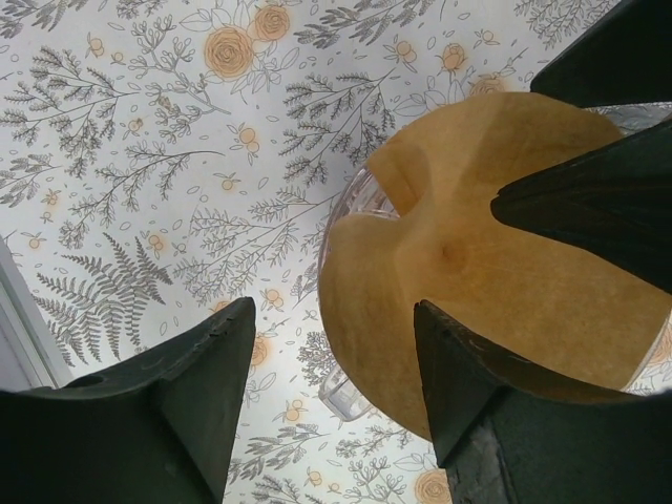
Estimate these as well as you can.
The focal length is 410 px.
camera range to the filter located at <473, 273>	149mm
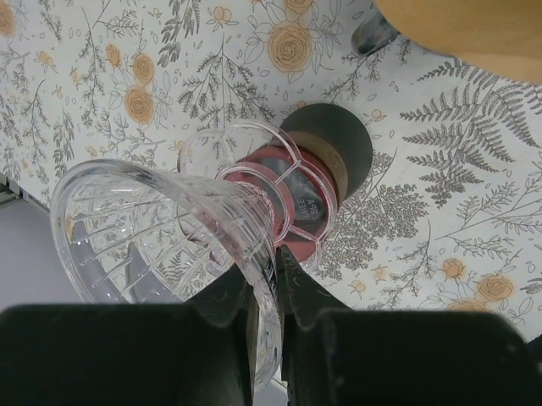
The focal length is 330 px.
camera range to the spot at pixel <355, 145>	266mm
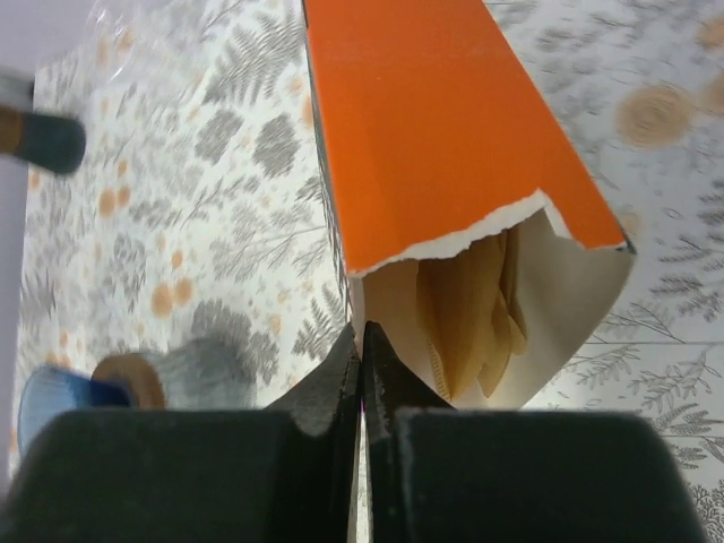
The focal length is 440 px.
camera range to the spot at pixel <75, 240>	627mm
